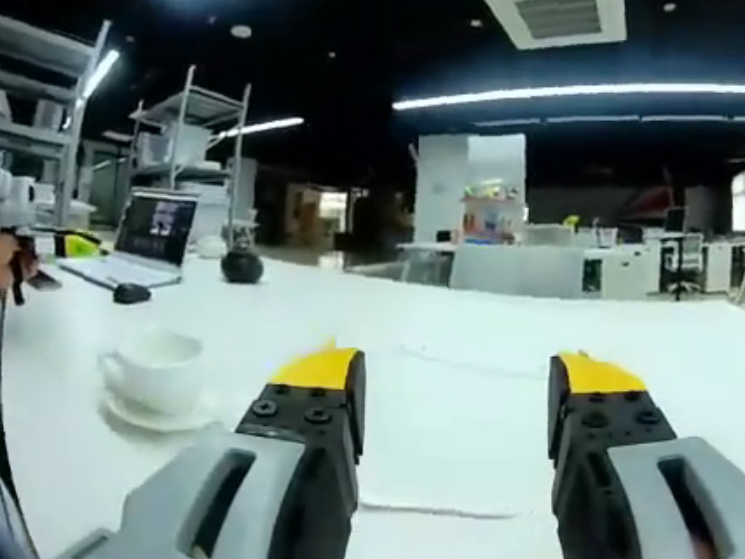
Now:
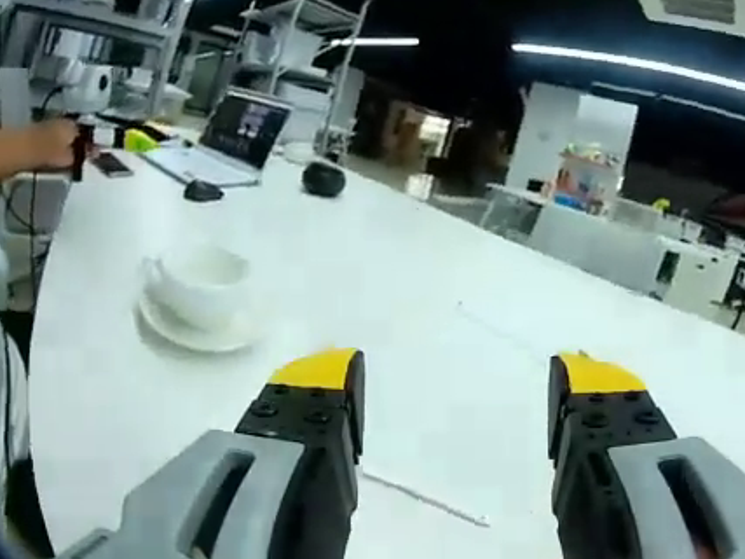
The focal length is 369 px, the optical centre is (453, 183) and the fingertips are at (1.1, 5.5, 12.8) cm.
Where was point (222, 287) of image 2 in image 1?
[182, 363]
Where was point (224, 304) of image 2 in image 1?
[187, 380]
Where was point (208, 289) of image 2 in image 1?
[170, 367]
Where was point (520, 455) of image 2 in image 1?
[507, 465]
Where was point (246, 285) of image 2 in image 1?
[203, 362]
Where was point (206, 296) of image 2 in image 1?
[169, 374]
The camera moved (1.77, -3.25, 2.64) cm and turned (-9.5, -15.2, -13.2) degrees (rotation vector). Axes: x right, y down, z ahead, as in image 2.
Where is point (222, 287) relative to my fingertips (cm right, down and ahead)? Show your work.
Same point in image 1: (182, 363)
Lens distortion: too large to triangulate
Depth ≈ 27.1 cm
Right of the camera ≈ -20.5 cm
Down from the camera ≈ 9.2 cm
From the fingertips = (right, down, depth) - fingertips = (-20.5, 9.2, 27.1) - (1.1, 5.5, 12.8) = (-21.6, 3.7, 14.3) cm
Between the fingers? no
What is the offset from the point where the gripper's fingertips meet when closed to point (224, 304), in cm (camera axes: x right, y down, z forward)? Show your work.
Same point in image 1: (187, 380)
Lens distortion: too large to triangulate
Depth ≈ 27.4 cm
Right of the camera ≈ -20.8 cm
Down from the camera ≈ 11.0 cm
From the fingertips = (right, down, depth) - fingertips = (-20.8, 11.0, 27.4) - (1.1, 5.5, 12.8) = (-21.9, 5.5, 14.6) cm
Between the fingers? no
